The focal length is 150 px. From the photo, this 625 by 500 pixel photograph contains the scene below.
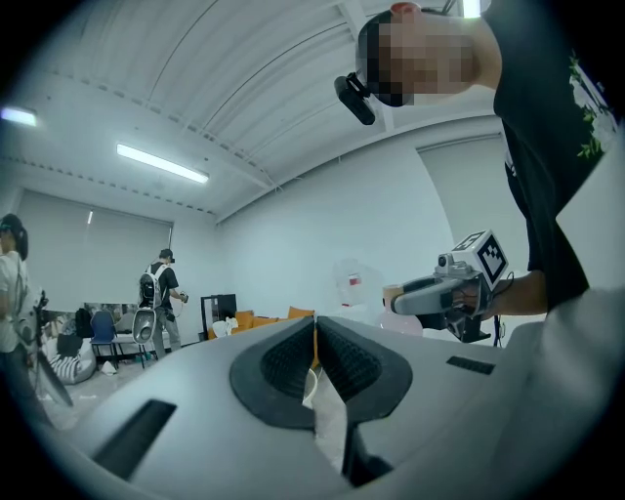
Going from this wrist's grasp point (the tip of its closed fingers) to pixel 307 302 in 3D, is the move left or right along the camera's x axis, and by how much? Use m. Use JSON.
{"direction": "left", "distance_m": 0.097}

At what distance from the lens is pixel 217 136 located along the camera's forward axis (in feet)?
4.70

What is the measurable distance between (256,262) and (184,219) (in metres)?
2.14

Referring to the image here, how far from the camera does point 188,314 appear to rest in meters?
2.49

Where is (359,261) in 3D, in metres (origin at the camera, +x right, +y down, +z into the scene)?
(0.567, 0.159, 1.749)

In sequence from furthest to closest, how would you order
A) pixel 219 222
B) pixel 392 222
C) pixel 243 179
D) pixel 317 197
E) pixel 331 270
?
pixel 219 222 > pixel 243 179 > pixel 317 197 > pixel 331 270 > pixel 392 222

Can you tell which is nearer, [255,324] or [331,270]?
[331,270]

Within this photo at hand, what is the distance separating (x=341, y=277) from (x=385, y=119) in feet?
6.42

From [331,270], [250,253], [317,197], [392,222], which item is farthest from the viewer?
[250,253]

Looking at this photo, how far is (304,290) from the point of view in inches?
81.73

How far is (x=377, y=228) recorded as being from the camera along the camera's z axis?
5.563 feet

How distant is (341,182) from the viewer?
2006 millimetres

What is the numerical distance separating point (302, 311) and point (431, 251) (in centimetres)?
176.2

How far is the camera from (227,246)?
10.624 ft

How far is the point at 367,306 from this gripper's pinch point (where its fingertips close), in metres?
1.65

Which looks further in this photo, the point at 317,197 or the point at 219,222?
the point at 219,222

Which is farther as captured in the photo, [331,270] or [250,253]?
[250,253]

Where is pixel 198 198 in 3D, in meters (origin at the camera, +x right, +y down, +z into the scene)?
(-2.462, -1.066, 2.614)

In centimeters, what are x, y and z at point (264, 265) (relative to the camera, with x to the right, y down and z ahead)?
(-87.6, 30.2, 254.0)

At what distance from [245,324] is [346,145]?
3.27 metres

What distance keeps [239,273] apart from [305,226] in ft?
5.85

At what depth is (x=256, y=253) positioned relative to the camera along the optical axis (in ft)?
8.79

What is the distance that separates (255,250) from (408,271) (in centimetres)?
250.7

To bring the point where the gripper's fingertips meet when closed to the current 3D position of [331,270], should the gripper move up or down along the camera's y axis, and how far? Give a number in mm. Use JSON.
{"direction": "down", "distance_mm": 234}

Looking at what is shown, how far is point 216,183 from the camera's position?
231.2 cm

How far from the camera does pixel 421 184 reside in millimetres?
1477

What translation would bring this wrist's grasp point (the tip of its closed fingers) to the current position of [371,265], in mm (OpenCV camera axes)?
(682, 148, 1567)
